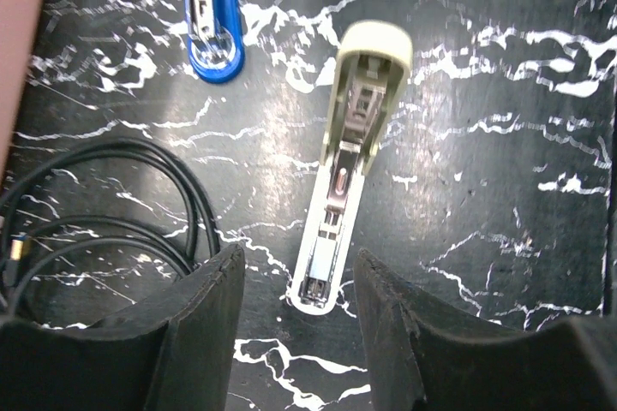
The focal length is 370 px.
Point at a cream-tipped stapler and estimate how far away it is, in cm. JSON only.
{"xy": [374, 57], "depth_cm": 13.6}
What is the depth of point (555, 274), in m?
0.238
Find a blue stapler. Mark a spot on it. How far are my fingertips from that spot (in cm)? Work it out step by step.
Where the fingertips would meet: at (297, 253), depth ≈ 14.9 cm
Blue stapler: at (215, 47), depth ≈ 24.0 cm
Ahead = object depth - fingertip depth = 24.0 - 14.9 = 9.1 cm
Right of the fingertips ≈ -5.5 cm
Down from the fingertips ≈ -12.3 cm
Straight-line distance = √(ahead² + right² + down²) = √(9.1² + (-5.5)² + (-12.3)²) = 16.3 cm
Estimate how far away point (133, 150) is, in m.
0.256
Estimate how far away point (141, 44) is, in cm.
25.7
